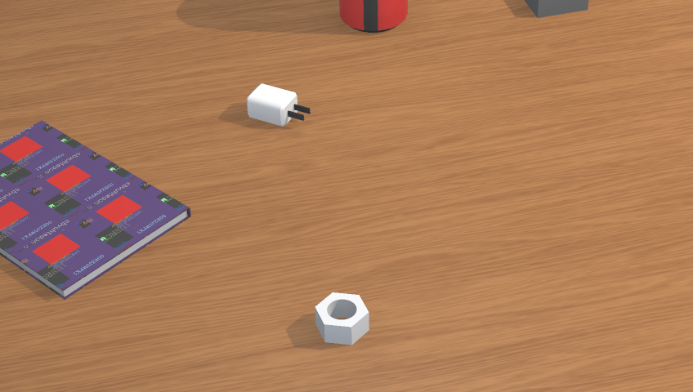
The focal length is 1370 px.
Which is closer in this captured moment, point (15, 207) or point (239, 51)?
point (15, 207)

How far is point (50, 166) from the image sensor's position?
1.290 metres

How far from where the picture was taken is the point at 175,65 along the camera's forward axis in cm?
144.2

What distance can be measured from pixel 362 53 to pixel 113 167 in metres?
0.314

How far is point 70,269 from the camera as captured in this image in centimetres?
117.3

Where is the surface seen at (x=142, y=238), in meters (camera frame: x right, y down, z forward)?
(-0.180, 0.038, 1.204)

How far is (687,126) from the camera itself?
133.4cm

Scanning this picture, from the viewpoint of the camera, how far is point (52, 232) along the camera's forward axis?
1.213 m

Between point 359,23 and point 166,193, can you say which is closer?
point 166,193

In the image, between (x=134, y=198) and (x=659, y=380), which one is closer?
(x=659, y=380)

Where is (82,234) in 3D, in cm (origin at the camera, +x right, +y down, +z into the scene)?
(-23.4, 3.4, 120.9)

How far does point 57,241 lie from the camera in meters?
1.203

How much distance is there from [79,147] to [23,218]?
11.2cm

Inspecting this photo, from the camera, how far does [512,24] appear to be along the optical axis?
149.0cm

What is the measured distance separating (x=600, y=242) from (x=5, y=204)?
0.537 m

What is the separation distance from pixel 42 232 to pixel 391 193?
317 millimetres

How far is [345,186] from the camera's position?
50.09 inches

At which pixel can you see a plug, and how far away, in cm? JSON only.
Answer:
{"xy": [274, 105], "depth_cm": 133.6}
